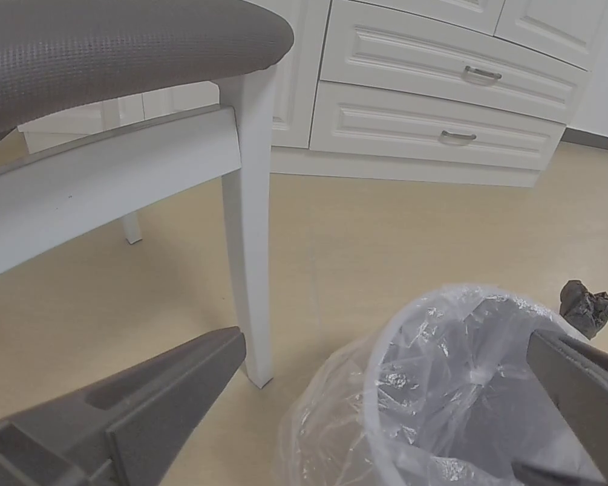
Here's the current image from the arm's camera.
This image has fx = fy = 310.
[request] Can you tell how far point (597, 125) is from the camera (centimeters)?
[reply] From where the picture was taken, point (597, 125) is about 124.3 centimeters away.
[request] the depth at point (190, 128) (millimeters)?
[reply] Point (190, 128) has a depth from the camera of 159 millimeters.
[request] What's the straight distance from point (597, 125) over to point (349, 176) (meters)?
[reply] The actual distance between point (597, 125) and point (349, 176) is close to 1.715 meters.
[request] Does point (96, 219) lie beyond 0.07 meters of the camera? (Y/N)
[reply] Y
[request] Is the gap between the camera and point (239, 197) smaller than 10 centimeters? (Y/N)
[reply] N
